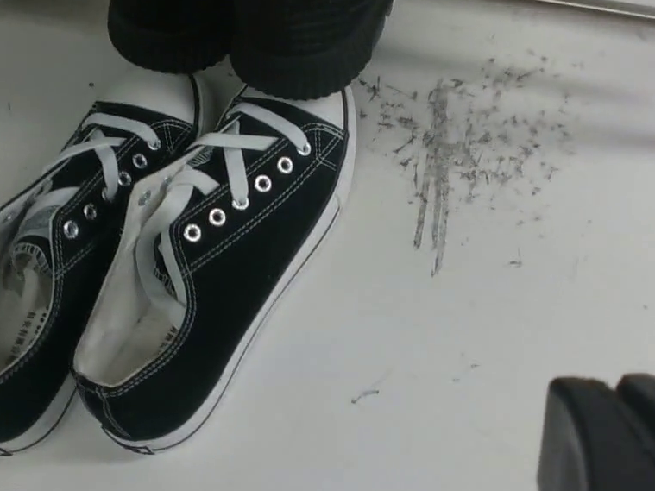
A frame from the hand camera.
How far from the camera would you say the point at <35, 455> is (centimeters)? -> Approximately 43.8 cm.
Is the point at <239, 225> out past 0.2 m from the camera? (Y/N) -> Y.
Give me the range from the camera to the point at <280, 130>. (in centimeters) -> Approximately 46.3 cm.
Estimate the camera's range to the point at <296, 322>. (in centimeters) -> Approximately 46.6 cm.
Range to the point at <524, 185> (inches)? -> Approximately 19.7 in.
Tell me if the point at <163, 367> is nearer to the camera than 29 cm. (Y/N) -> N.
